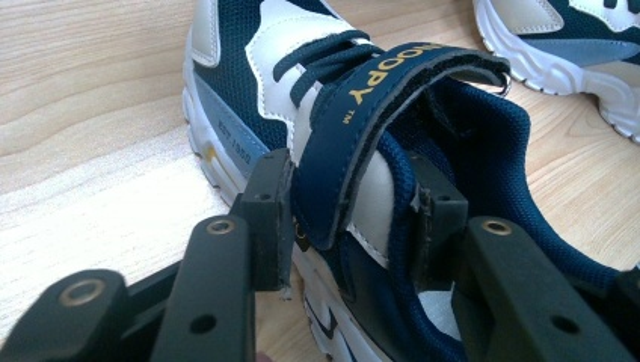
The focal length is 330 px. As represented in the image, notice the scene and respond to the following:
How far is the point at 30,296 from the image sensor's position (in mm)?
123

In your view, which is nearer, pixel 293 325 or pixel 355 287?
pixel 355 287

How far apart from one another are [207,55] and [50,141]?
0.079 metres

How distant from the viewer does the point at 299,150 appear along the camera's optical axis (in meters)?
0.100

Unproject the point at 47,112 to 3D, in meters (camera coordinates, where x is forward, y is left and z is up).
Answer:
(0.144, 0.120, 0.030)

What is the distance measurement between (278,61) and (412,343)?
0.104 metres

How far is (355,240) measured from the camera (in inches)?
3.40

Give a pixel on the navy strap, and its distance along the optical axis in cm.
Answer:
(378,91), 8.5 cm

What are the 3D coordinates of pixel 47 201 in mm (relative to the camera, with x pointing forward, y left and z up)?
(133, 112, -9)

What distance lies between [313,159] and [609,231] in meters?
0.257

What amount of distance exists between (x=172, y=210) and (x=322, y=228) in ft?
0.294

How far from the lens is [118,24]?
16.5cm

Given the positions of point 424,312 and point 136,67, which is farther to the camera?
point 136,67

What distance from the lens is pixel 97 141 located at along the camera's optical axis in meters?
0.146

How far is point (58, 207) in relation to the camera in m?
0.134

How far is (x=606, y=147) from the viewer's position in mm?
258

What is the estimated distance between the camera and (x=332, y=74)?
0.386ft

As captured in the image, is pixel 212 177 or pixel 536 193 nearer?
pixel 212 177
